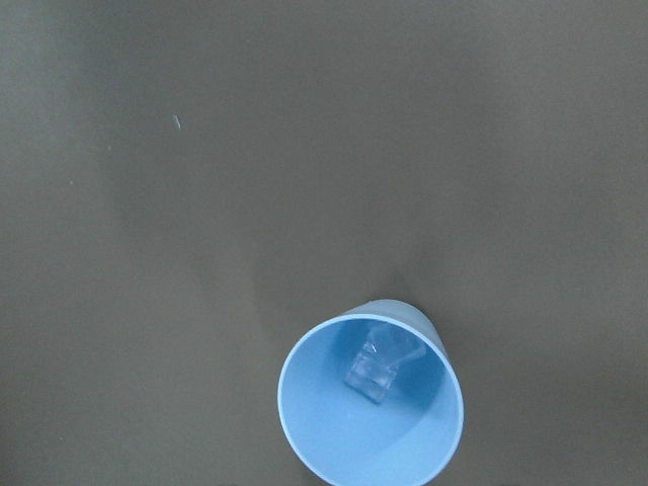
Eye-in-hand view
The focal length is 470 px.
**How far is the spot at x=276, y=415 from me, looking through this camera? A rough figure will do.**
About 29 cm.

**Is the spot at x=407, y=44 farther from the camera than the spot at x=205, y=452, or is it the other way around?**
The spot at x=205, y=452.

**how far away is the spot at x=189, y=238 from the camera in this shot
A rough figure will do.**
About 30 cm.

